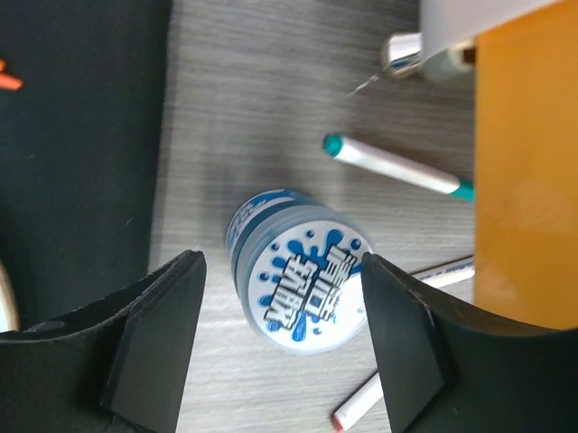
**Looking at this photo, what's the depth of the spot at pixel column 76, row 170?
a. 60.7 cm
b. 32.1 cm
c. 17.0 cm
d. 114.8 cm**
c

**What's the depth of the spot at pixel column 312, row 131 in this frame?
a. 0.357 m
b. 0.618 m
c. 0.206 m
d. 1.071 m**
c

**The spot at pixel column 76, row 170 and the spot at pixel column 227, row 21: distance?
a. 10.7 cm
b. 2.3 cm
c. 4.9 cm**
a

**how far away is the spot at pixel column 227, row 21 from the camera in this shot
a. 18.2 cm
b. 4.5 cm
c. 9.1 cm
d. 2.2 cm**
a

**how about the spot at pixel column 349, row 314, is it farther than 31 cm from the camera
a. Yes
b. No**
b

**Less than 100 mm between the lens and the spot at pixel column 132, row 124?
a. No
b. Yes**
a

